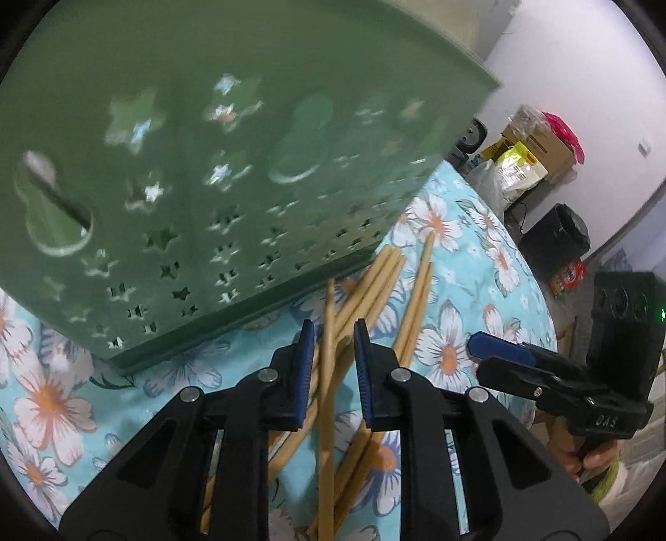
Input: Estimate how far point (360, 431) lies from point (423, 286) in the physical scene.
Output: ~11.0 centimeters
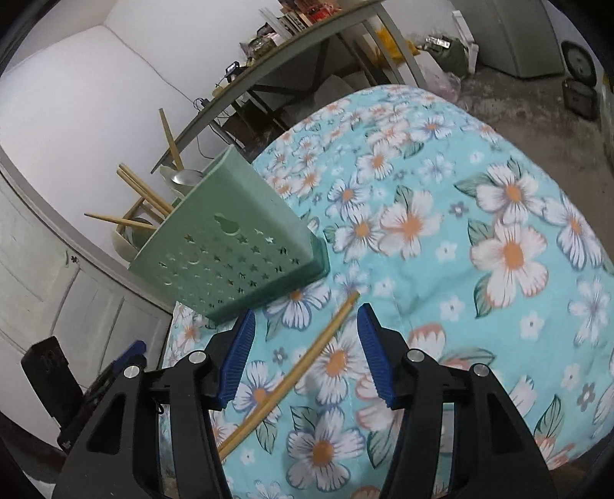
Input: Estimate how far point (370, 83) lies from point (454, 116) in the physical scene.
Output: ~111.4 centimeters
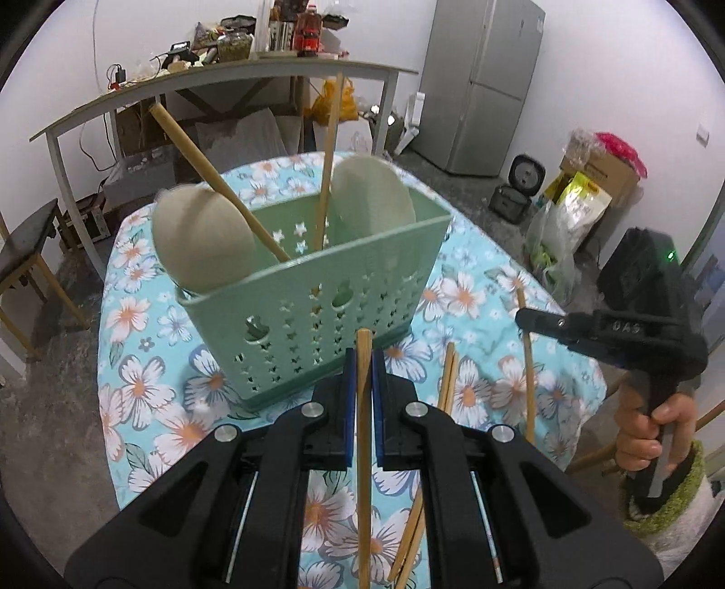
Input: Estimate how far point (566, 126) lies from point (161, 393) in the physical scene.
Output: ~243.3 centimeters
